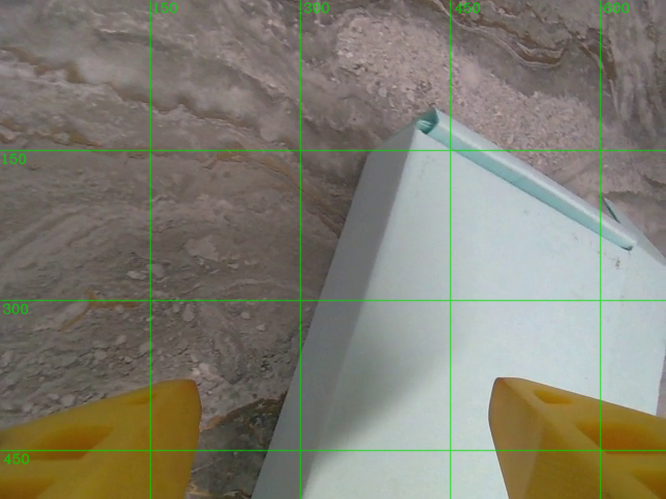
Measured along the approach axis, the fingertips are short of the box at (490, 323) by four centimetres.
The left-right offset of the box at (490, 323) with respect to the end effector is five centimetres to the right.
